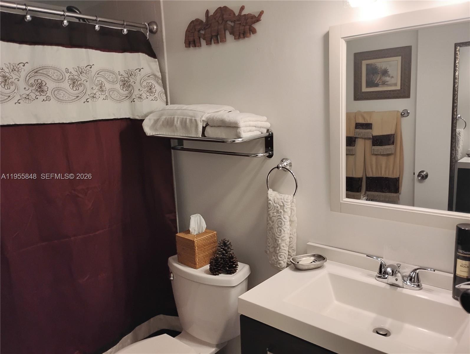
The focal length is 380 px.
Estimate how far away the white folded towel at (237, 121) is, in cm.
164.0
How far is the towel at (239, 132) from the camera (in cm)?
165.8
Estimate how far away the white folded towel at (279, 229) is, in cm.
166.4
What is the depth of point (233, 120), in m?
1.612
